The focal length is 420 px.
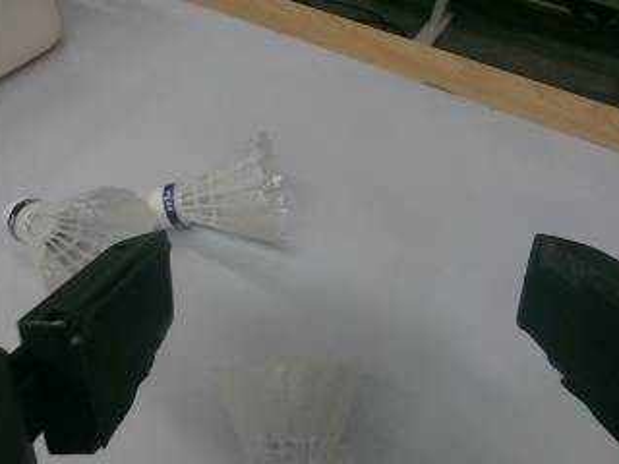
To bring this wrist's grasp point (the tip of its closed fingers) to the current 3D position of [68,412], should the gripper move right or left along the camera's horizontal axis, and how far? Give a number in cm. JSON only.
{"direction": "left", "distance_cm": 4.4}

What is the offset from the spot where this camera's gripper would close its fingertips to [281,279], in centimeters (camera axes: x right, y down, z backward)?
(-2.3, 2.1, -12.7)

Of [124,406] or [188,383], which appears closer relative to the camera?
[124,406]

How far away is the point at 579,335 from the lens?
0.075m

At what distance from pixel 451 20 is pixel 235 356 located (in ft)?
5.870

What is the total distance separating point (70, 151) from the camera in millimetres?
280

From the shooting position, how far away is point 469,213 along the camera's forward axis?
280 millimetres

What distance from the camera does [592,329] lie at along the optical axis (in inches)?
2.85

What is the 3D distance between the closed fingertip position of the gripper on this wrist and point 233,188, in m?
0.116

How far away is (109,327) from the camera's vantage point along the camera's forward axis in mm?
67

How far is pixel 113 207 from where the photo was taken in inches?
8.54

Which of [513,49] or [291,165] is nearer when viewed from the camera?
[291,165]

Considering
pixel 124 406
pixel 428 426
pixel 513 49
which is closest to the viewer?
pixel 124 406

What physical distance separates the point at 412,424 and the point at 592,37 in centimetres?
199.0

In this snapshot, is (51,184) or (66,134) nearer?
(51,184)

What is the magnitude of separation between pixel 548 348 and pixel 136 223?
205 millimetres

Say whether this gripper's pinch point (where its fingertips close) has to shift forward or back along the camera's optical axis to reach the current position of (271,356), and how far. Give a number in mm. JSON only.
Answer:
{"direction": "forward", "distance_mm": 102}

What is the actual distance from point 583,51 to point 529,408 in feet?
6.028

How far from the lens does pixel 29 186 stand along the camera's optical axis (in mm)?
261

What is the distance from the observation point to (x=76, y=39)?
0.352 m

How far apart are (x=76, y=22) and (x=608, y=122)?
1.595 feet

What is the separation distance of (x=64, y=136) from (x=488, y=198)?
0.969 feet

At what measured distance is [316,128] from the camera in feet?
1.032

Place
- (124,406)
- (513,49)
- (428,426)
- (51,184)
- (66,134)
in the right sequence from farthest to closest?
1. (513,49)
2. (66,134)
3. (51,184)
4. (428,426)
5. (124,406)

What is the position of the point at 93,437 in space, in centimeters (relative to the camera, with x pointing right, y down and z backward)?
(-3.4, 3.2, -6.5)

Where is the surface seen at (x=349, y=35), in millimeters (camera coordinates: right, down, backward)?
(40, -201, -429)

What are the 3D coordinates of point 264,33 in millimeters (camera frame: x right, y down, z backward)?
(-41, -181, -381)
